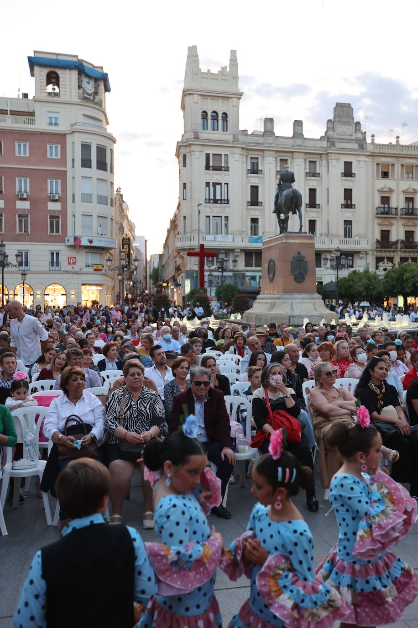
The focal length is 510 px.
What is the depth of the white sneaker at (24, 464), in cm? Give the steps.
Opposite edges: (12, 464), (36, 463)
True size across the line of sight ≈ 22.8 cm
Size in the image = √((36 - 12)² + (464 - 463)²) = 24 px
Distance = focal length · true size / size in the image = 510 · 22.8 / 24 = 484.5 cm
